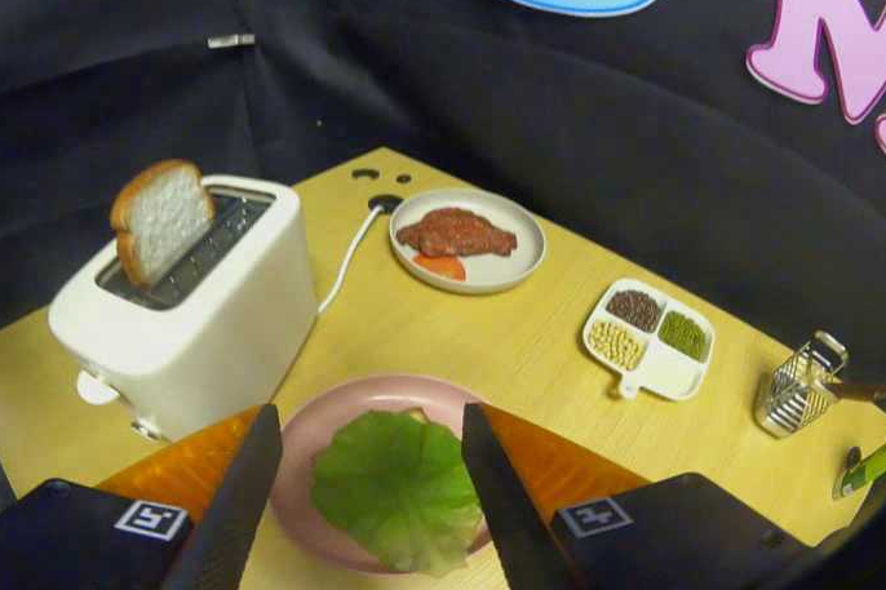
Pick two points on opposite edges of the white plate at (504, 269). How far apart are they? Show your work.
Real size: about 20.6 cm
Opposite edges: (390, 241), (545, 241)
Size in pixels = 545 - 390 = 155 px
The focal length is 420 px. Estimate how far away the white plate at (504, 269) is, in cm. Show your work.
Depth = focal length * real size / size in pixels = 420 * 20.6 / 155 = 55.8 cm
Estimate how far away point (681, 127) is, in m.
0.412
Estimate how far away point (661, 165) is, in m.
0.459
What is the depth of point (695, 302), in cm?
44.8
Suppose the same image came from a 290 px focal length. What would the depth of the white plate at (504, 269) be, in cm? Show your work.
Depth = focal length * real size / size in pixels = 290 * 20.6 / 155 = 38.5 cm
